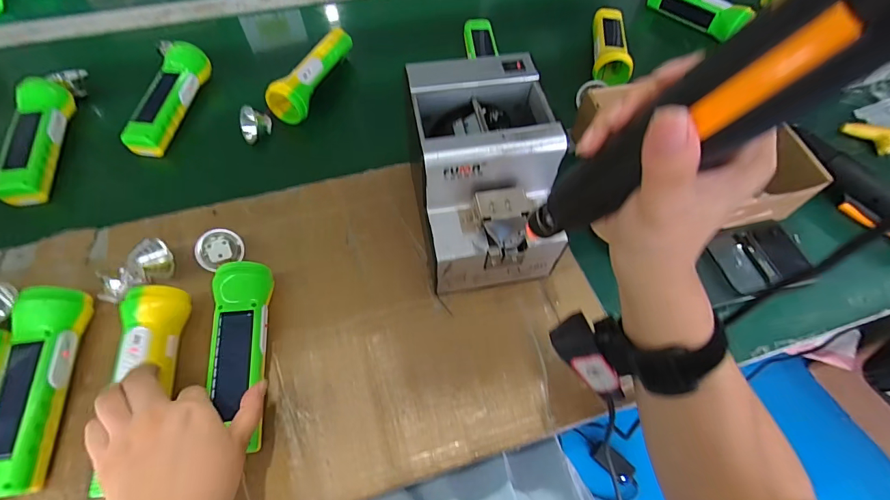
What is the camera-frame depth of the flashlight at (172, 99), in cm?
53.0
